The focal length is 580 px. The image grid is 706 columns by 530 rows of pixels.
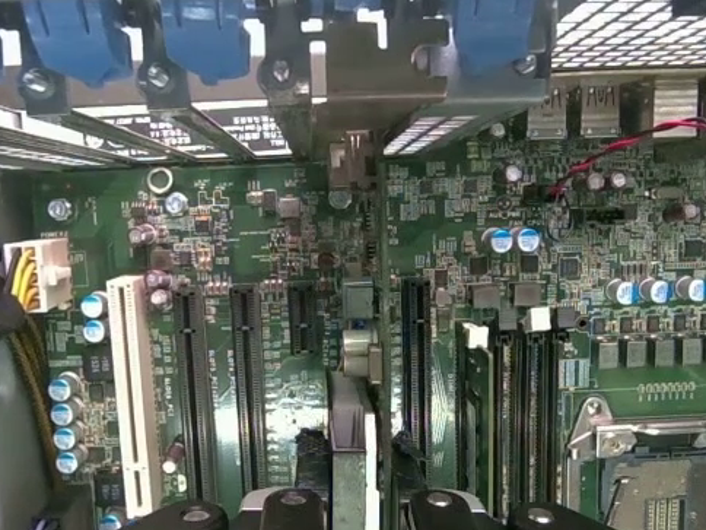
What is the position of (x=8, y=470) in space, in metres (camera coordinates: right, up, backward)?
(-0.117, -0.070, -0.188)

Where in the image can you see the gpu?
[353, 459]

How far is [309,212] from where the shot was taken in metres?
0.206

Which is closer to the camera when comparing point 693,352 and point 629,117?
point 629,117

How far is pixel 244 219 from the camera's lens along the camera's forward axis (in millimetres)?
205

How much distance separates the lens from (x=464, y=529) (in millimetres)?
95

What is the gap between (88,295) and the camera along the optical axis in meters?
0.203

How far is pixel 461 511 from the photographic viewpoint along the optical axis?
0.102m

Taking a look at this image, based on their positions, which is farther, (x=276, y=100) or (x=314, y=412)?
(x=314, y=412)

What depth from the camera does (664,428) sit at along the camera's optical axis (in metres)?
0.217

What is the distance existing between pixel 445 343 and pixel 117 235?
0.125 m

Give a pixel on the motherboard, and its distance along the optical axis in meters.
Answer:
[257, 209], 0.205 meters

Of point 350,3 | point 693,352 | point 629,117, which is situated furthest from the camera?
point 693,352

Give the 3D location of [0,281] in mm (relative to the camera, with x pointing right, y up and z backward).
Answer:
(-110, -5, -173)

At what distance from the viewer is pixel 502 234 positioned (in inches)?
8.02

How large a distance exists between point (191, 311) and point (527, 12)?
0.155m

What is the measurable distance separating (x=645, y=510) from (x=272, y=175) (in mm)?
191

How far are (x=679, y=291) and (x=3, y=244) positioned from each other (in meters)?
0.242

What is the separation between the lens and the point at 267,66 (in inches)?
3.74
